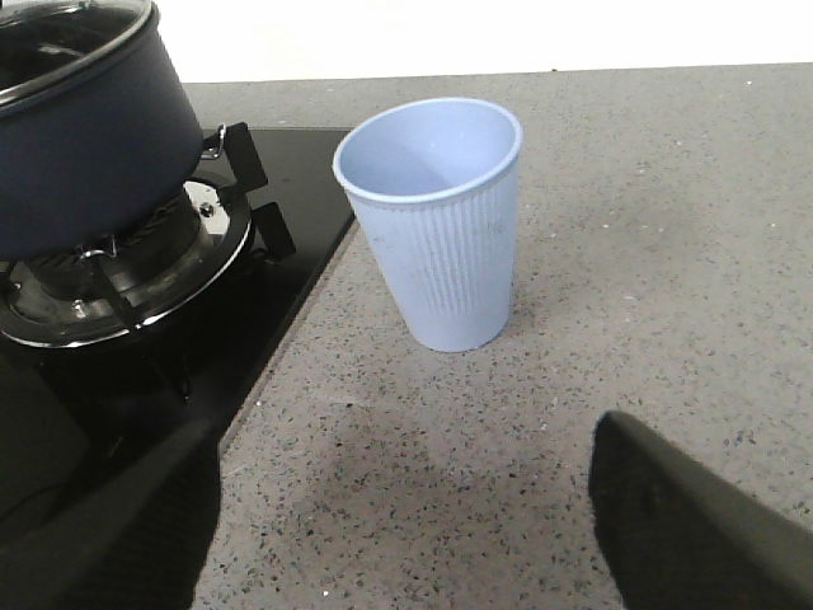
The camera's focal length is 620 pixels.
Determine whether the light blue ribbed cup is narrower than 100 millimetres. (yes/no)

yes

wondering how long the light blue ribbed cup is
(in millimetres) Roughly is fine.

118

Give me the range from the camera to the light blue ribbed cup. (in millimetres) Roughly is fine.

257

